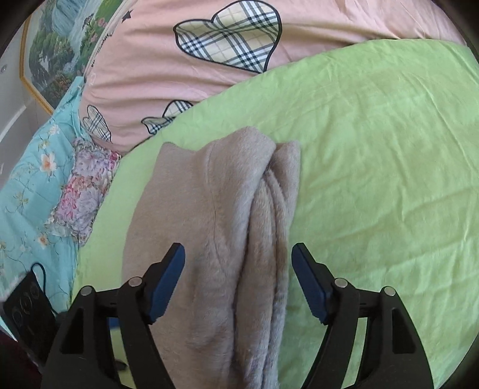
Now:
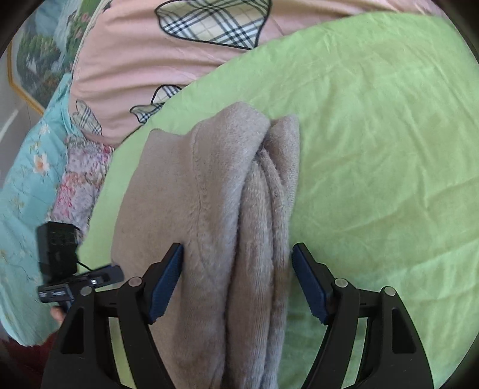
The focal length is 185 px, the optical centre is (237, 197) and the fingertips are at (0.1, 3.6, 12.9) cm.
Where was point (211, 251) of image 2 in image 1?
[226, 251]
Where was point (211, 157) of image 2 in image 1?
[226, 175]
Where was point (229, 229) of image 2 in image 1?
[241, 233]
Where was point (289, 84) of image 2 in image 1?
[293, 111]
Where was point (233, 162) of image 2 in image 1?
[245, 180]
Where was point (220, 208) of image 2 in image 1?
[233, 217]
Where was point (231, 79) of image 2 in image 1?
[241, 101]
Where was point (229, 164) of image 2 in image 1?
[241, 182]
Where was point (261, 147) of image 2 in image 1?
[268, 168]
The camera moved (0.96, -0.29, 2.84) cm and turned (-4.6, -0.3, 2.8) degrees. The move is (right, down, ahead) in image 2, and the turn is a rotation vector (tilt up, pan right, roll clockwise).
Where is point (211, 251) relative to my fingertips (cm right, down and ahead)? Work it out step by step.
In image 1: (226, 251)
Lens distortion: small
Corrected for the turn = (226, 251) rotated by (4.6, 0.3, -2.8) degrees = (229, 236)
Shift in x = 229 - 211 = 18 px
Pixels from centre = 229 - 237 = -8 px
Depth = (focal length * move right - pixels from centre * move ahead) / shift = (185 * 0.96 - (-8) * 2.84) / 18 = (177.6 - (-22.72)) / 18 = 200.32 / 18 = 11.1 cm
Right of the camera = (x - centre x) * depth / focal length = (211 - 237) * 11.1 / 185 = -1.6 cm
Down from the camera = (y - centre y) * depth / focal length = (251 - 197) * 11.1 / 185 = 3.2 cm
Offset = (right, down, depth) - fingertips = (-1.6, 3.2, 11.1) - (0.1, 3.6, 12.9) = (-1.7, -0.4, -1.8) cm
If I closed now, would that point be between the fingertips? yes
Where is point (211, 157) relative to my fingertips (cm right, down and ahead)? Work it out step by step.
In image 1: (226, 175)
Lens distortion: too large to triangulate
Estimated depth ≈ 13.9 cm
Right of the camera = (x - centre x) * depth / focal length = (211 - 237) * 13.9 / 185 = -2.0 cm
Down from the camera = (y - centre y) * depth / focal length = (157 - 197) * 13.9 / 185 = -3.0 cm
Offset = (right, down, depth) - fingertips = (-2.0, -3.0, 13.9) - (0.1, 3.6, 12.9) = (-2.1, -6.6, 1.0) cm
If I closed now, would that point be between the fingertips? no
